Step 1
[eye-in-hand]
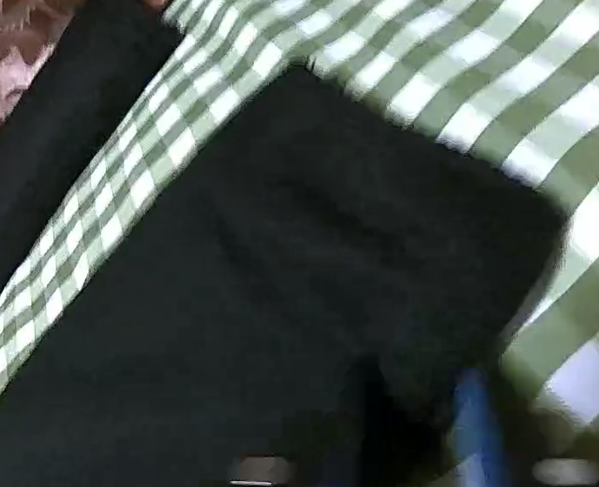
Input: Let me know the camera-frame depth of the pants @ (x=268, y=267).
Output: 17.5 cm.
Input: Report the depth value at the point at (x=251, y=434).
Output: 15.4 cm.
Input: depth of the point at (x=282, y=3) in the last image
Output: 25.8 cm.
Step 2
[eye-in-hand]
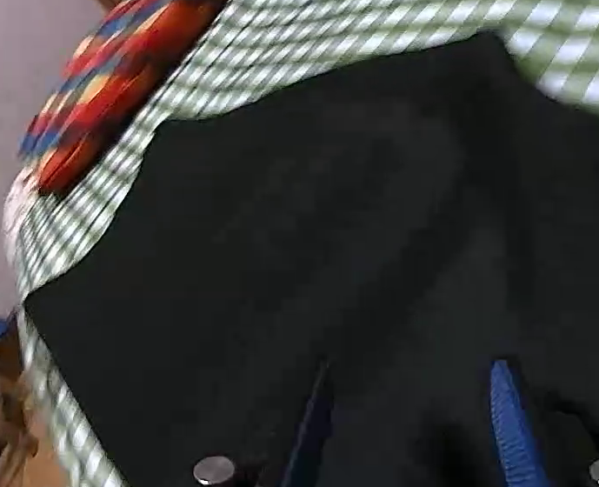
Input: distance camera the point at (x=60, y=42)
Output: 159.7 cm.
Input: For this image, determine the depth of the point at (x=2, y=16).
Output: 144.4 cm.
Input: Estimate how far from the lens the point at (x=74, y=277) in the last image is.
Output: 39.1 cm.
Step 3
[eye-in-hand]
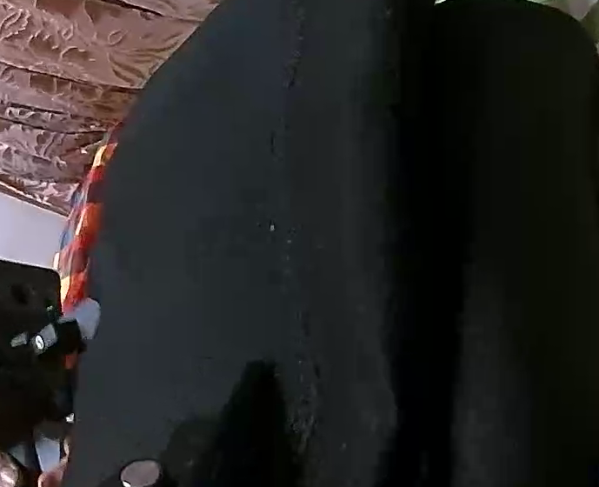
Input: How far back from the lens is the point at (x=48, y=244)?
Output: 190.8 cm.
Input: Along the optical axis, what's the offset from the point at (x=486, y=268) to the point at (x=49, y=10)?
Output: 48.9 cm.
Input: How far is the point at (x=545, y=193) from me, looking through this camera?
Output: 8.7 cm.
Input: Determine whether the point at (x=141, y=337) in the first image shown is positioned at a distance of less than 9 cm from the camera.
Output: No.
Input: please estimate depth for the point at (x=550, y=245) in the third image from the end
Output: 12.0 cm.
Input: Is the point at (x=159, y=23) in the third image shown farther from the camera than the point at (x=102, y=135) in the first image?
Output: Yes.
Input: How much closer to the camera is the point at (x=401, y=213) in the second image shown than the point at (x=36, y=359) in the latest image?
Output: 4.7 cm.
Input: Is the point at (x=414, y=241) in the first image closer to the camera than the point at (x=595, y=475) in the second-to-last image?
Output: No.
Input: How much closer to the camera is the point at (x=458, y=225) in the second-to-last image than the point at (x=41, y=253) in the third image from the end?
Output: 11.6 cm.
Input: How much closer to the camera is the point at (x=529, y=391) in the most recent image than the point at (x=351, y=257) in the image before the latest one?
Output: 14.3 cm.
